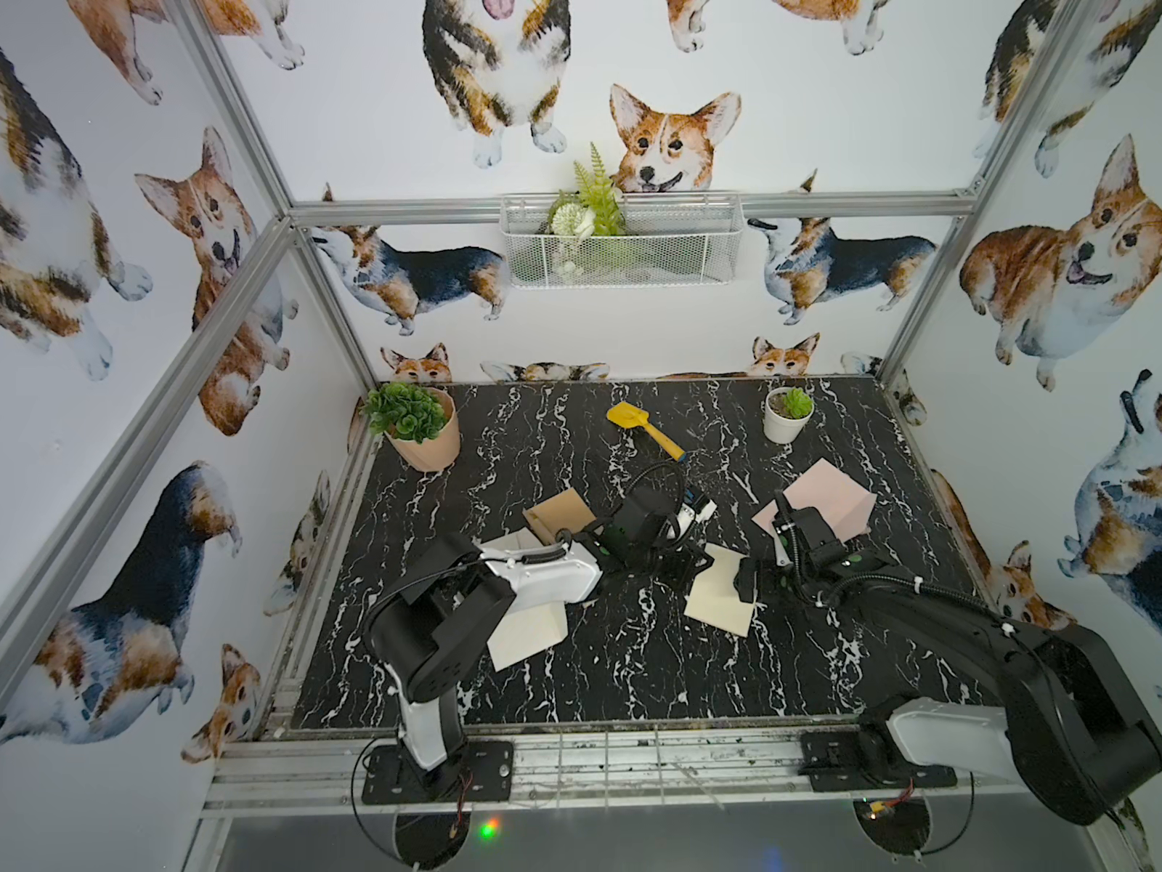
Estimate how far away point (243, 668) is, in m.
0.821
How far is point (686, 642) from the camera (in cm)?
86.8
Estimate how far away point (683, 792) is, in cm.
74.3
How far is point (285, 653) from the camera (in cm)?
90.9
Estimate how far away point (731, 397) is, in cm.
121.8
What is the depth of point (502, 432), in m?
1.157
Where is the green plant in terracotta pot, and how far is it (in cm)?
(422, 426), 96.2 cm
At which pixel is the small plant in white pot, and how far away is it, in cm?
(787, 410), 106.0 cm
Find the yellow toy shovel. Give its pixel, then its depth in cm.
(627, 416), 115.6 cm
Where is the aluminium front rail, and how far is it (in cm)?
(557, 769), 76.3 cm
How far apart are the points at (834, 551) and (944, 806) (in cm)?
38.1
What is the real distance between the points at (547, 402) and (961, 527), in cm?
86.8
